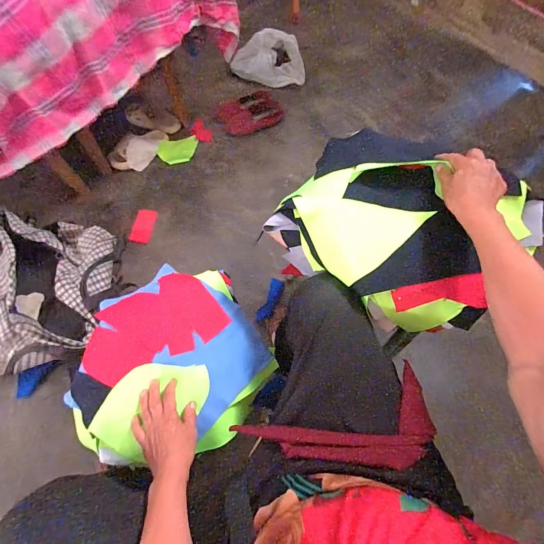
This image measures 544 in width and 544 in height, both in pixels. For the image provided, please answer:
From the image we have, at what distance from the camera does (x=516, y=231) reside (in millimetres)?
541

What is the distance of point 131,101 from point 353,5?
1442mm

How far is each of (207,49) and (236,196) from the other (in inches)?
23.64

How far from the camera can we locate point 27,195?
95.7cm

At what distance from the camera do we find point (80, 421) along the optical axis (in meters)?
0.58

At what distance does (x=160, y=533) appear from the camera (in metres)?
0.39

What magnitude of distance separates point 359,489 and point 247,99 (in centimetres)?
132.1

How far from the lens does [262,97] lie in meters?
1.29

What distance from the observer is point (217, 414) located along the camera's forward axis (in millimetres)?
556

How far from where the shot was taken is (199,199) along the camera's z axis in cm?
109.6

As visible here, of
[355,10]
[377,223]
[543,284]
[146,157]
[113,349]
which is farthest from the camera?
[355,10]

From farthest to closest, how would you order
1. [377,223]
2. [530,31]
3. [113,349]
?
[530,31] > [113,349] > [377,223]

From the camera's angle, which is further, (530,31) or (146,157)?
(530,31)

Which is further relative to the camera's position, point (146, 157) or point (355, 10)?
point (355, 10)

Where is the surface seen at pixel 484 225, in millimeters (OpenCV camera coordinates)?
(289, -63, 435)

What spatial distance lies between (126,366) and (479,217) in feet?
2.02

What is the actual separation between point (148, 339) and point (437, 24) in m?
2.15

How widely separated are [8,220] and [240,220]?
0.68m

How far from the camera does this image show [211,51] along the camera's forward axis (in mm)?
1221

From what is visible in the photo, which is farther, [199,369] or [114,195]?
[114,195]

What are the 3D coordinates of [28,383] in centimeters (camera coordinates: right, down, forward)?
(-63.4, 29.0, 83.6)

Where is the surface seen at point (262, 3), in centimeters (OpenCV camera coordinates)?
(-4.2, -120.5, 143.8)

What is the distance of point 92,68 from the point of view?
76.1cm
